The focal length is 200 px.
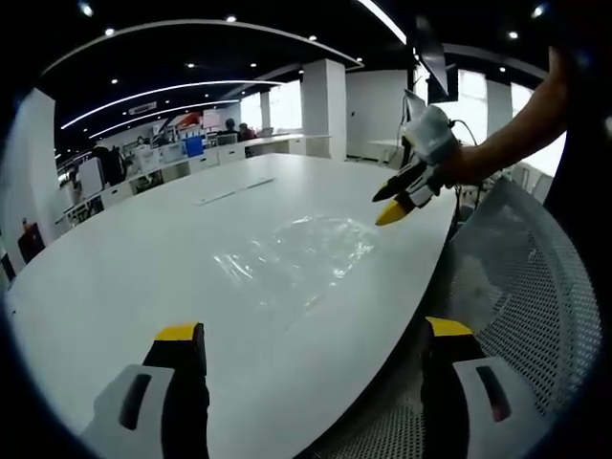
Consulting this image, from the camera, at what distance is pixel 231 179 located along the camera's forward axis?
77.0cm

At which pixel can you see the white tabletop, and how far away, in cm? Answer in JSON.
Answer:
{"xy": [143, 268], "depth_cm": 27.8}

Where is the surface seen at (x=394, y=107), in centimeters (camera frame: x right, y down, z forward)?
(186.8, -279.7, 373.3)

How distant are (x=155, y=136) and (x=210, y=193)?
623.6cm

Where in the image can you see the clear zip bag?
[296,257]

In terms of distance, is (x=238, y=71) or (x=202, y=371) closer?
(x=202, y=371)

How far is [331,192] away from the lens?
0.57 metres

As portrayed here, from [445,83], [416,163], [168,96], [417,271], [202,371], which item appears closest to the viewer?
[202,371]

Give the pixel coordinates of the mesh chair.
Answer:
(521,287)

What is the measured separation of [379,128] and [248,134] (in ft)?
9.82

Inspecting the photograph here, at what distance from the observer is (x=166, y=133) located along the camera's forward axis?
4.19 metres

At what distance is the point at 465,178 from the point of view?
9.38 inches

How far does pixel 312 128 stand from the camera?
13.825 feet

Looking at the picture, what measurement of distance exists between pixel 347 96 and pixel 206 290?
5501mm

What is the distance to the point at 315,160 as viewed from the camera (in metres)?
1.03

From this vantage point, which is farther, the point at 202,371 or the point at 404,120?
the point at 404,120

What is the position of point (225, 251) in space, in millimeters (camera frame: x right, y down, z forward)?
(-150, 37, 327)

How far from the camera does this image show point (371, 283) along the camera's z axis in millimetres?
254

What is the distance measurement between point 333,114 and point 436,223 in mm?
4288

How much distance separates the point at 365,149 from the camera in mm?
4624
